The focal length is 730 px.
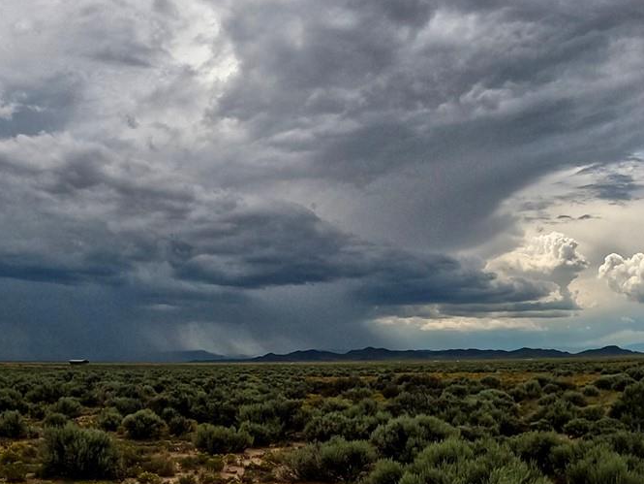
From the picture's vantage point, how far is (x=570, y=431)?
938 inches

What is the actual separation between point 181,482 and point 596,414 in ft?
53.3

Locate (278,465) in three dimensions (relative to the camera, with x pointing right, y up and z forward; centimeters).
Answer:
(-127, -656, 2060)

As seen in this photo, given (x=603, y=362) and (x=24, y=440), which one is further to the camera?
(x=603, y=362)

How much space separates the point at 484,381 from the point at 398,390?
255 inches

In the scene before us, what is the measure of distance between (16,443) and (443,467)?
45.7 ft

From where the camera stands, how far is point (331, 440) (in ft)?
66.1

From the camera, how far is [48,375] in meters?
52.7

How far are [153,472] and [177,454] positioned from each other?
301 cm

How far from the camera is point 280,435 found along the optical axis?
2591cm

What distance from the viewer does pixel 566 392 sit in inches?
1327

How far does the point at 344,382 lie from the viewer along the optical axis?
4447 centimetres

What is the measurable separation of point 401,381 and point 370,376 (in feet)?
32.6

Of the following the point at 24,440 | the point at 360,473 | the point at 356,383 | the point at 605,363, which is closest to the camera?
the point at 360,473

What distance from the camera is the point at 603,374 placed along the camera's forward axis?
151 feet

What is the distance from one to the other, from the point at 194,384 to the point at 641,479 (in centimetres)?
3021

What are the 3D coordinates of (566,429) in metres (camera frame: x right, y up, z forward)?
(8.14, -6.40, 24.12)

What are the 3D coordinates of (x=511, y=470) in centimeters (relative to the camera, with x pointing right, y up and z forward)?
(386, -474, 1460)

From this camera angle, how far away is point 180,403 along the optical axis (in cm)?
3209

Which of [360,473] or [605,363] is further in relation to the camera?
[605,363]

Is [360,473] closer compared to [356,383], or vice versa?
[360,473]

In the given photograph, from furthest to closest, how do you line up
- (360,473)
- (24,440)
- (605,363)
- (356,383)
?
(605,363) → (356,383) → (24,440) → (360,473)

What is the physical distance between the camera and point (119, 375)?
57134mm
